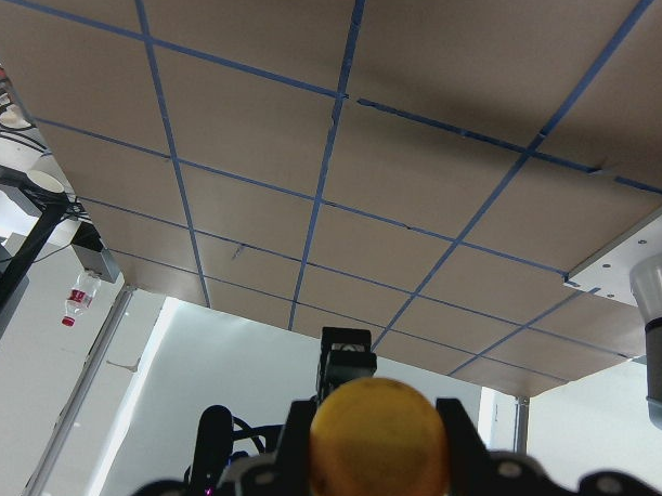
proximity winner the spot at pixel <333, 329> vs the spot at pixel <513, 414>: spot at pixel <333, 329>
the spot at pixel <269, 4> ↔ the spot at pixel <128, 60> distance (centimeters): 23.0
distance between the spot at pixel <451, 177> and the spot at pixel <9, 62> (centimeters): 63.6
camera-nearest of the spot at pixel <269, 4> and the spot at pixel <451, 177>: spot at pixel <269, 4>
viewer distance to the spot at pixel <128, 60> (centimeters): 64.5
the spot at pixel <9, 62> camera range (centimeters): 70.5
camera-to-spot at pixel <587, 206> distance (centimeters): 67.6
